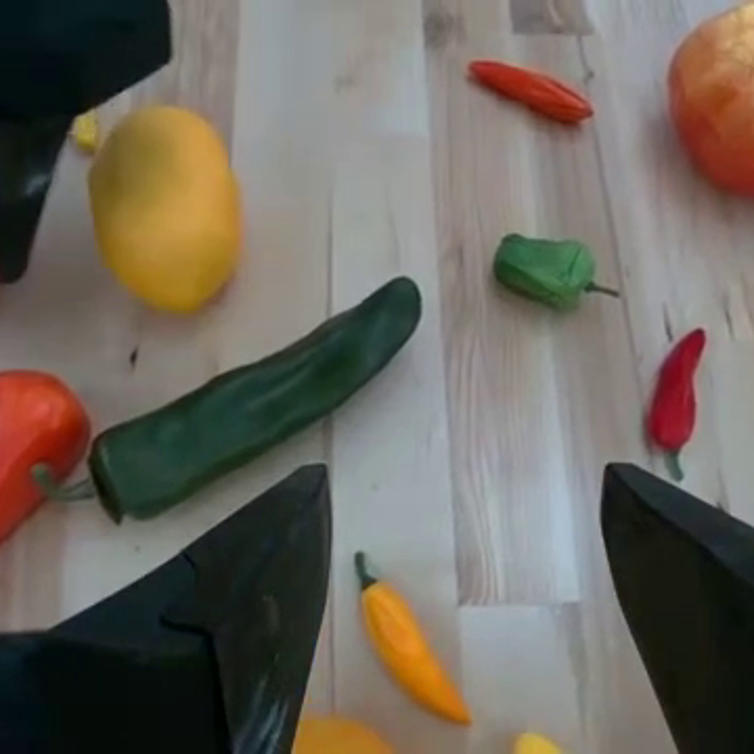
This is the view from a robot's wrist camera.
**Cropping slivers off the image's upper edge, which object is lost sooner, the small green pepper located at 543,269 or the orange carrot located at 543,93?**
The orange carrot.

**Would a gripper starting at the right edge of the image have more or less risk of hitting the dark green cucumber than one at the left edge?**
Less.

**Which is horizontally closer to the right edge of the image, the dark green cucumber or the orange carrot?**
The orange carrot.

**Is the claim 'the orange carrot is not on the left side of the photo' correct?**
Yes.

